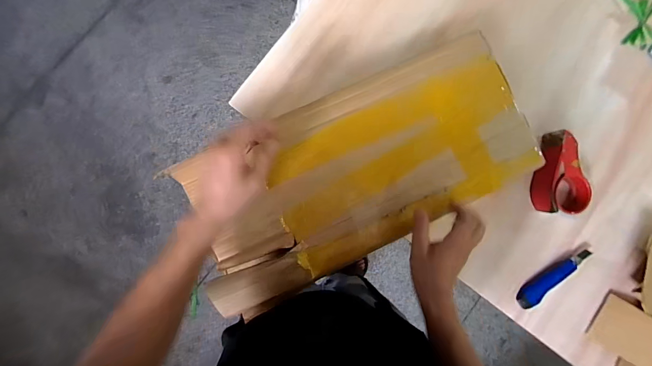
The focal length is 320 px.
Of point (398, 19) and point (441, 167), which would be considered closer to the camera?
point (441, 167)

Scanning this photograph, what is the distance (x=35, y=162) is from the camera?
48.95 inches

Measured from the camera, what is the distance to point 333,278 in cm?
128.7

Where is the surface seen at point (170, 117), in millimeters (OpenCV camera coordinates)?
(-657, -280, 1340)

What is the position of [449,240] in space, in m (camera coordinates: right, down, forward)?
(0.165, 0.077, 0.422)

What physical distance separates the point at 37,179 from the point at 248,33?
3.382 ft

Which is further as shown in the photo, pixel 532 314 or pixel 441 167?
pixel 532 314

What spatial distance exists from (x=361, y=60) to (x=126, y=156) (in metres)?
1.12

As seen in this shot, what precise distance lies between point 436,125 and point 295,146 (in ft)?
0.75

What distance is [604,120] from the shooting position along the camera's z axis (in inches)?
26.92

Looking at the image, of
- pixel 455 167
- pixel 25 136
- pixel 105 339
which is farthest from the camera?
pixel 25 136

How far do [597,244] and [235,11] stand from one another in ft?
4.90

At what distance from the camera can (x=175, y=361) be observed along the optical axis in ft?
4.19

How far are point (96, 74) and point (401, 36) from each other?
4.287ft

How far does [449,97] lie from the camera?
51.8 cm

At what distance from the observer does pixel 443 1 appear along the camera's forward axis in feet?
2.16

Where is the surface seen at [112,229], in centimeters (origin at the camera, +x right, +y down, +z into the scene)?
(-88.9, 19.3, 131.5)

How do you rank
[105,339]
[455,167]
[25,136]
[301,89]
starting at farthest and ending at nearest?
[25,136]
[301,89]
[455,167]
[105,339]

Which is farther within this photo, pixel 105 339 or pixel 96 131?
pixel 96 131

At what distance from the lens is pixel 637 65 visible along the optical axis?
2.179 feet

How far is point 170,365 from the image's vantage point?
1277 mm

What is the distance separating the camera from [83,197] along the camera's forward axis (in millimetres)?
1277

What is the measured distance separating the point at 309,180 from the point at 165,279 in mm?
231
